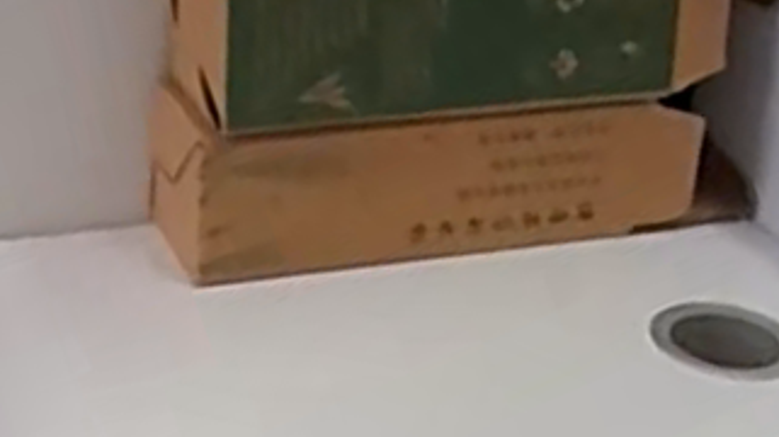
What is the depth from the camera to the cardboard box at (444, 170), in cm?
66.7
